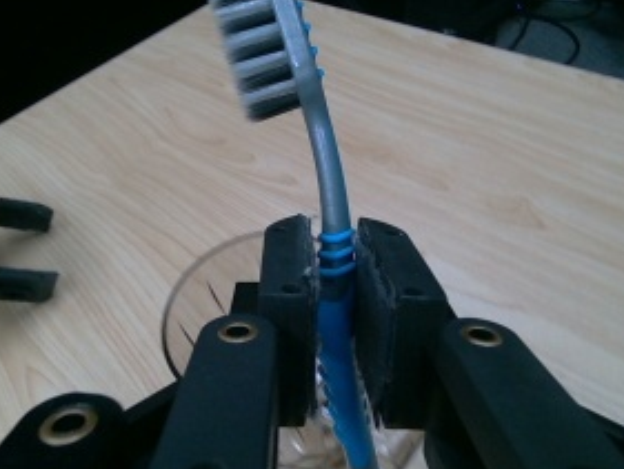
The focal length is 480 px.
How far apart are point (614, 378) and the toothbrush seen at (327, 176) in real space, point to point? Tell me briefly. 226 mm or so.
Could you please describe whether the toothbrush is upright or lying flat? The toothbrush is being held roughly upright, with its bristles at the top.
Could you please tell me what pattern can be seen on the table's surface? Light wood grain
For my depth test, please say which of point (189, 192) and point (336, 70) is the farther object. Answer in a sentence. Point (336, 70) is deeper.
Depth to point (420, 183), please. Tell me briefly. Estimated at 352 mm.
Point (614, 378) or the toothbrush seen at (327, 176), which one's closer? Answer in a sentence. The toothbrush seen at (327, 176) is closer to the camera.
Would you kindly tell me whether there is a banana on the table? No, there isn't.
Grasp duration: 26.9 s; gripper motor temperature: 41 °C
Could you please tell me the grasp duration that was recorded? 26.9 s
